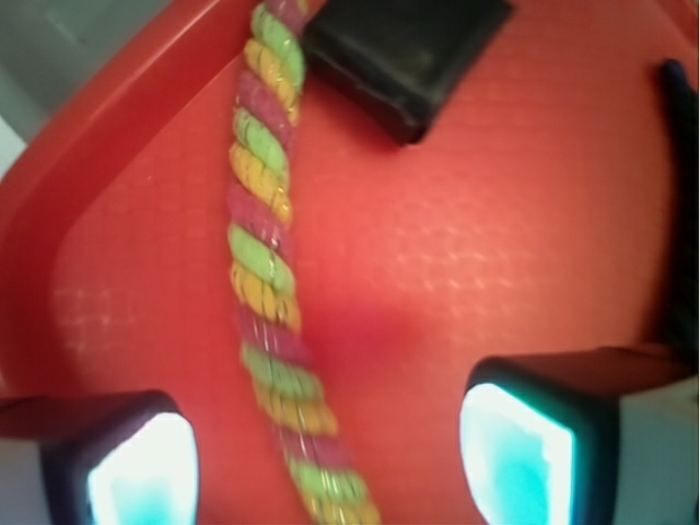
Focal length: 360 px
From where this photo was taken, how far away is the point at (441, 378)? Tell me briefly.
The point at (441, 378) sits 0.113 metres from the camera.

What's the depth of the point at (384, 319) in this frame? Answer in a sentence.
The image puts the point at (384, 319) at a depth of 0.111 metres.

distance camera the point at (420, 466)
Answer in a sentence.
Seen from the camera, the point at (420, 466) lies at a depth of 0.112 metres.

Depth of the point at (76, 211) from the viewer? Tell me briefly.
The scene depth at the point at (76, 211) is 0.104 metres.

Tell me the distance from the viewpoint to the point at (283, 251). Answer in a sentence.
The distance between the camera and the point at (283, 251) comes out to 0.100 metres.

